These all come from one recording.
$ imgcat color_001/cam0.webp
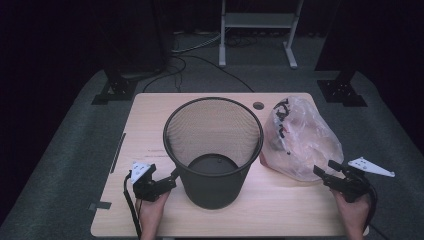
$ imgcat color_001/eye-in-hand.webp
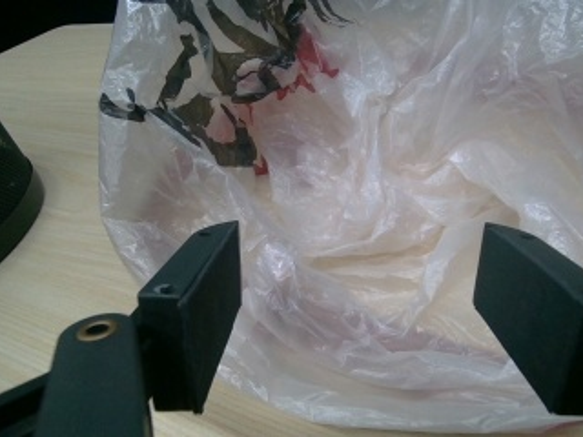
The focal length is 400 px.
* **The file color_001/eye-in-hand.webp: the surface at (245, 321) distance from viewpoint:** 18.2 centimetres
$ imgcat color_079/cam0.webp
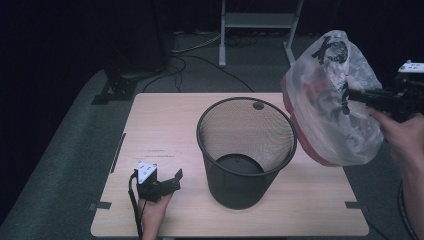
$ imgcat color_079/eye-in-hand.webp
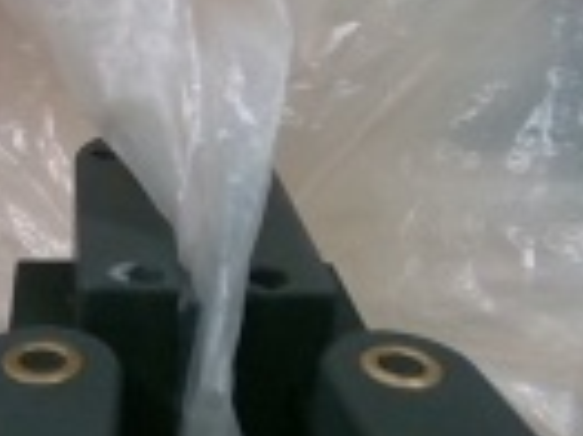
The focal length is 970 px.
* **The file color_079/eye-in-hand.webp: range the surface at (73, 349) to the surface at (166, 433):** 1.4 centimetres
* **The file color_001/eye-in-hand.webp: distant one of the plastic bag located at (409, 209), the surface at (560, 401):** the plastic bag located at (409, 209)
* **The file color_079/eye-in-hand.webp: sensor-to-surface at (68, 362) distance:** 7.4 centimetres
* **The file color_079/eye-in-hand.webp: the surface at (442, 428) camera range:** 7.0 centimetres
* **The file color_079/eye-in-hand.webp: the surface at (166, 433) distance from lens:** 8.3 centimetres
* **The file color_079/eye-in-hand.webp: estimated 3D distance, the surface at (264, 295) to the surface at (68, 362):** 1.7 centimetres
